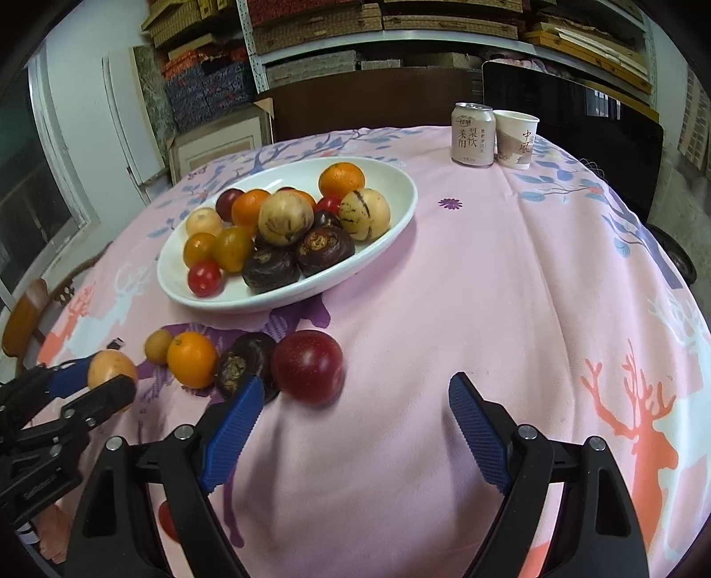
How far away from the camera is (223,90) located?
3.010ft

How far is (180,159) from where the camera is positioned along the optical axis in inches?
41.57

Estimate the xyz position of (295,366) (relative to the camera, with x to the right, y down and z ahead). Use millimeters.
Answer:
(-29, 30, 127)

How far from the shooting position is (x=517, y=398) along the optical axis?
0.412ft

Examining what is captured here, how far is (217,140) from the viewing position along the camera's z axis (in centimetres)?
99.6

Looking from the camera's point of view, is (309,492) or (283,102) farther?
(283,102)

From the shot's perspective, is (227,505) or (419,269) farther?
(419,269)

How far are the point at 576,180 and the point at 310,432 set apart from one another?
44.3 centimetres

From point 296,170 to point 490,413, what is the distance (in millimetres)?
344

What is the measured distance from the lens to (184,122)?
40.65 inches

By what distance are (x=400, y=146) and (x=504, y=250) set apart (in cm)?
29.1

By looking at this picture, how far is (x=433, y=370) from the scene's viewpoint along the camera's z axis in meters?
0.148

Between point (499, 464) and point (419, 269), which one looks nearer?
point (499, 464)

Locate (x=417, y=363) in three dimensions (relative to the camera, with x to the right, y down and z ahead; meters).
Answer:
(0.035, 0.034, 0.153)

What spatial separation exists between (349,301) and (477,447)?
0.130 metres

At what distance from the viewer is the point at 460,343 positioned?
157mm

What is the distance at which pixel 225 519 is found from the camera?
10.1 cm

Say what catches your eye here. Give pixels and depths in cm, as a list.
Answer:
- red plum [308,367]: 12.6 cm
